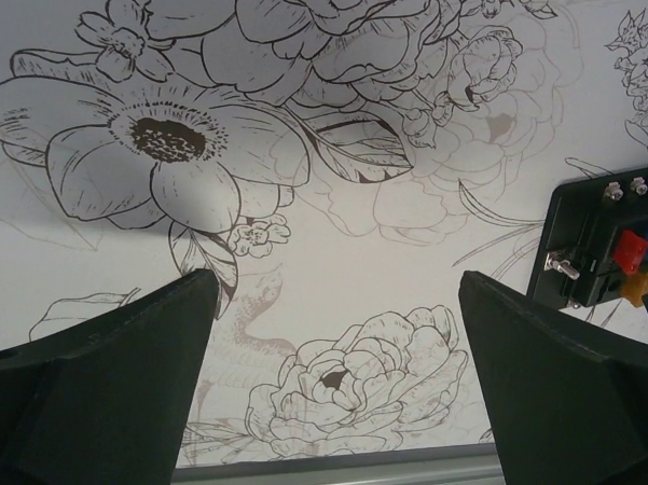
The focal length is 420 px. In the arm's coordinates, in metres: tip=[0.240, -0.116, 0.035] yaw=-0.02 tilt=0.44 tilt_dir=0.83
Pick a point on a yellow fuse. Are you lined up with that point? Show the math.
Yellow fuse: at (636, 286)
Spot straight below the gripper: (303, 232)
Gap right in the image ≈ 0.172 m
Gap up in the image ≈ -0.050 m
Image right, in the arm's axes = (cos(yaw), sin(yaw)) = (cos(-0.02), sin(-0.02)) = (1.000, -0.020)
Image up, in the arm's axes = (-sin(yaw), cos(yaw)) = (0.020, 1.000)
Move = gap right × image right + gap up × image up = 0.172 × (1.000, -0.020) + (-0.050) × (0.020, 1.000) = (0.171, -0.053) m
Goal = tip + move = (0.240, -0.116) + (0.171, -0.053) = (0.411, -0.169) m
Distance to move = √(0.171² + (-0.053)²) = 0.179 m
Lined up (within 0.02 m)? 0.179 ≥ 0.02, so no
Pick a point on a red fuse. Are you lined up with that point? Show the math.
Red fuse: at (632, 247)
Spot straight below the gripper: (303, 232)
Gap right in the image ≈ 0.152 m
Gap up in the image ≈ -0.020 m
Image right, in the arm's axes = (cos(yaw), sin(yaw)) = (cos(-0.02), sin(-0.02)) = (1.000, -0.020)
Image up, in the arm's axes = (-sin(yaw), cos(yaw)) = (0.020, 1.000)
Move = gap right × image right + gap up × image up = 0.152 × (1.000, -0.020) + (-0.020) × (0.020, 1.000) = (0.152, -0.023) m
Goal = tip + move = (0.240, -0.116) + (0.152, -0.023) = (0.392, -0.139) m
Distance to move = √(0.152² + (-0.023)²) = 0.154 m
Lined up (within 0.02 m)? 0.154 ≥ 0.02, so no
